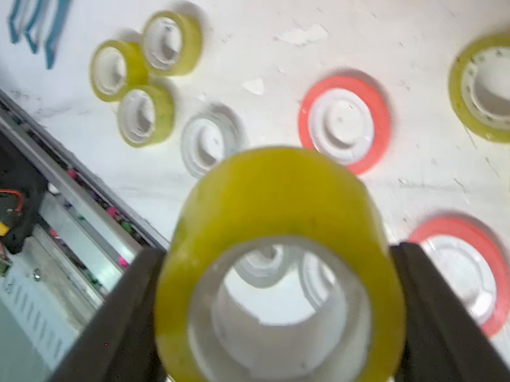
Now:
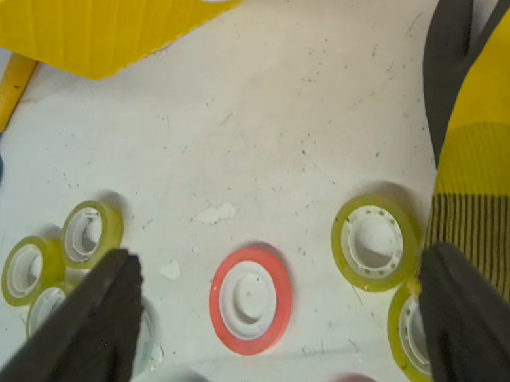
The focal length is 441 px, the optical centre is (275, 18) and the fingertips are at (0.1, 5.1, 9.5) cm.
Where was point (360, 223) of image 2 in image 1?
[486, 65]
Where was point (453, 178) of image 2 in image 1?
out of view
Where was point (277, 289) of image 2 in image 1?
[375, 120]
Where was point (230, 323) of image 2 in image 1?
[320, 145]
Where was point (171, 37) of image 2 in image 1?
out of view
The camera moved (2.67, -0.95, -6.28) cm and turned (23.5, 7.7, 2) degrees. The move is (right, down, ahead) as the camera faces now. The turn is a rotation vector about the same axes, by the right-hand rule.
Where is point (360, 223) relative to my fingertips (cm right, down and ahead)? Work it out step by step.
In image 1: (486, 65)
Lens distortion: small
Without the rotation = (486, 65) rotated by (-23.5, -7.7, -2) degrees = (444, 252)
Disparity in x = 444 − 360 = 84 px
Pixels from centre = 444 − 275 = 169 px
Depth = (focal length × move right − pixels from centre × move ahead) ÷ disparity = (441 × 2.67 − 169 × (-6.28)) ÷ 84 = (1177.47 − (-1061.32)) ÷ 84 = 2238.79 ÷ 84 = 26.7 cm
Right of the camera ≈ 5.2 cm
Down from the camera ≈ 11.6 cm
Offset = (right, down, depth) − fingertips = (5.2, 11.6, 26.7) − (0.1, 5.1, 9.5) = (5.1, 6.5, 17.2) cm
Between the fingers? no
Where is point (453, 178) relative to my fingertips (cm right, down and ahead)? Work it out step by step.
In image 1: out of view, so can't triangulate
Depth ≈ 22.5 cm
Right of the camera ≈ 9.1 cm
Down from the camera ≈ 7.6 cm
Offset = (right, down, depth) − fingertips = (9.1, 7.6, 22.5) − (0.1, 5.1, 9.5) = (9.0, 2.5, 13.0) cm
Between the fingers? no
